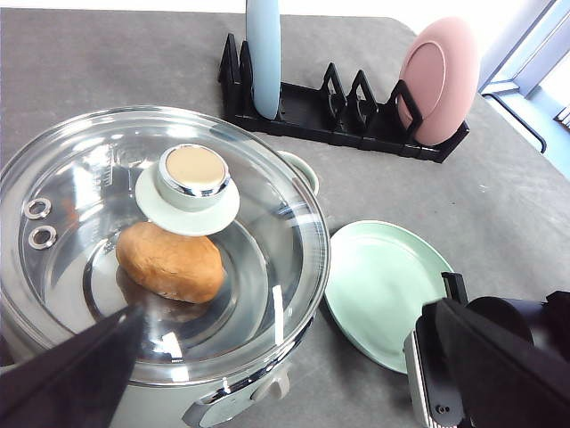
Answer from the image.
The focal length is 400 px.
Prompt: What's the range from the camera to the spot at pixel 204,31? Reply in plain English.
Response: Maybe 74.7 cm.

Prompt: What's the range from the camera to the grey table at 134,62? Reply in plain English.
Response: Maybe 62.1 cm.

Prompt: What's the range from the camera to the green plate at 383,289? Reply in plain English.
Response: Maybe 51.8 cm.

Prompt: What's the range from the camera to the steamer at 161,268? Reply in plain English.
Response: Maybe 32.4 cm.

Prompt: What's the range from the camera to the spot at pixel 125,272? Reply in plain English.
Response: Maybe 34.6 cm.

